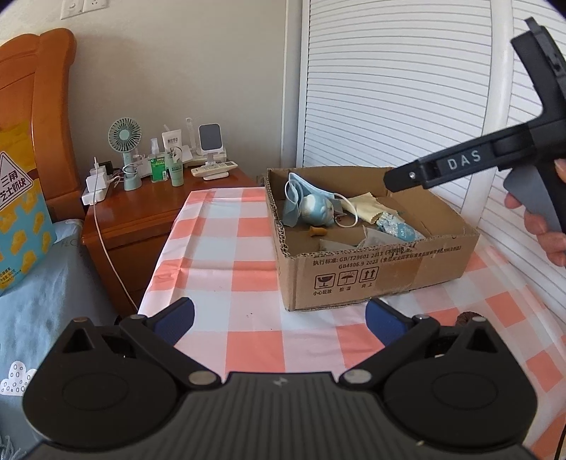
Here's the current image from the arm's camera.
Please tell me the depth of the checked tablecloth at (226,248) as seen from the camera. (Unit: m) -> 0.370 meters, roughly.
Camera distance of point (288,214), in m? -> Estimated at 0.380 meters.
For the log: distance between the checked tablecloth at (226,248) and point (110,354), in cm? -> My estimate is 31.1 centimeters.
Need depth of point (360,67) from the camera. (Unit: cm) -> Close to 66.1 centimeters.
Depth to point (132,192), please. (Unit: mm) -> I'd say 663 millimeters.
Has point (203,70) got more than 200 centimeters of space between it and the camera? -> no
